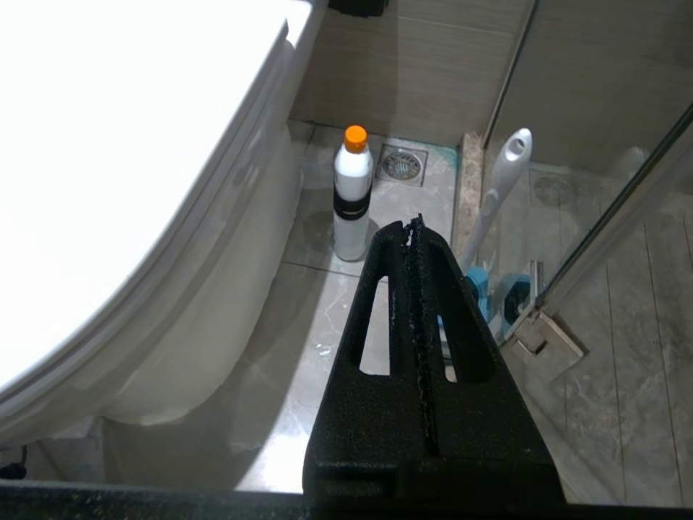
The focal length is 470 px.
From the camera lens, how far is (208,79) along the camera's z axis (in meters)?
0.444

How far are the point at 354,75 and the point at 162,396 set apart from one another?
0.662 metres

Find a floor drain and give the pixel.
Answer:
[403, 164]

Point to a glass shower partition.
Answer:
(655, 165)

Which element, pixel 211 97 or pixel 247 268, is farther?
pixel 247 268

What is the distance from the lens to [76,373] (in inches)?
13.20

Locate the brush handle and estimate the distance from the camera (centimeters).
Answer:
[501, 191], 44.7 centimeters

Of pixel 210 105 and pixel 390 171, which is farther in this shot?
pixel 390 171

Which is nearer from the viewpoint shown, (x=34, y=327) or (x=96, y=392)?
(x=34, y=327)

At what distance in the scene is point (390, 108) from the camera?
3.126 ft

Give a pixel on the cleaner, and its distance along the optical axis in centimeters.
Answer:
(352,194), 69.8 centimeters

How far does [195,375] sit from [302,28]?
47.1 centimetres

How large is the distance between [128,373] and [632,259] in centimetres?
41.4

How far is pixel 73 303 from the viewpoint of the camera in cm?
32.2

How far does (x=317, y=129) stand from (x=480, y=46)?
379 mm

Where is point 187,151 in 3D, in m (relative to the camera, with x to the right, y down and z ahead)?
(-0.134, -0.091, 0.396)

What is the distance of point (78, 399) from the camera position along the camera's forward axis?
0.360 meters

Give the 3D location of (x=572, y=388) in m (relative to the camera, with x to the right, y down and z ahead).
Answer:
(0.236, 0.134, 0.475)

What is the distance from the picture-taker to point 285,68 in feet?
1.663

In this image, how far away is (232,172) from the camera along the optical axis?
44.3 cm

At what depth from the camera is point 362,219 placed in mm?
753
